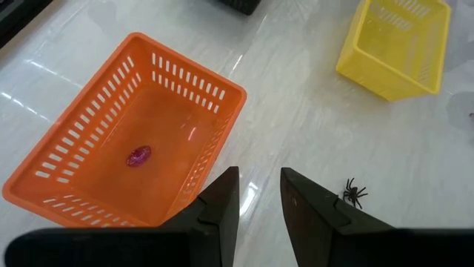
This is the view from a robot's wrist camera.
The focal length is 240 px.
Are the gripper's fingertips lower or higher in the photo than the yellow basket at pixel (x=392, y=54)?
Lower.
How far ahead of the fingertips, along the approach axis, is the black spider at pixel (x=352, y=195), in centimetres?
13.1 cm.
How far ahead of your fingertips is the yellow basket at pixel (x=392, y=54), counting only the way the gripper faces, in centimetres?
26.4 cm.
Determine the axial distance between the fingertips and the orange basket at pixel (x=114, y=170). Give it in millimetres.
97 mm.
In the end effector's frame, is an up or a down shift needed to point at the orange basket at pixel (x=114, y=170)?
Down.
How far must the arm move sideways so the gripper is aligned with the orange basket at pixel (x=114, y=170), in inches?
Left: 4.9 in.
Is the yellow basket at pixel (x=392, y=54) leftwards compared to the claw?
No.
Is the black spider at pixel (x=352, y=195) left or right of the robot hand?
Right.
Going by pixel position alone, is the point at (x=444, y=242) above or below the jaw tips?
Below.
